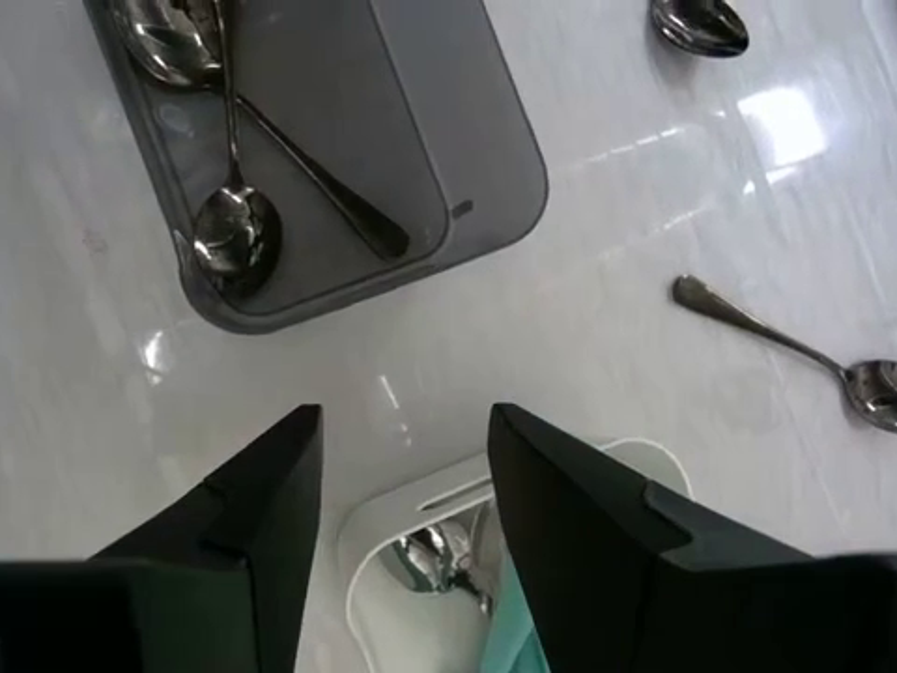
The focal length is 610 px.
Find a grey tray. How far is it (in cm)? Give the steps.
Location: (331, 150)
Edges: (149, 176), (502, 53)
Span in the image = √((502 - 149)² + (176 - 53)²) = 374 px
Real span ≈ 18.9 cm
Distance from the camera = focal length · real span / span in the image = 610 · 18.9 / 374 = 30.8 cm
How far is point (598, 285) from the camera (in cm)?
31.8
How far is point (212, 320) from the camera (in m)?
0.282
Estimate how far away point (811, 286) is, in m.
0.341
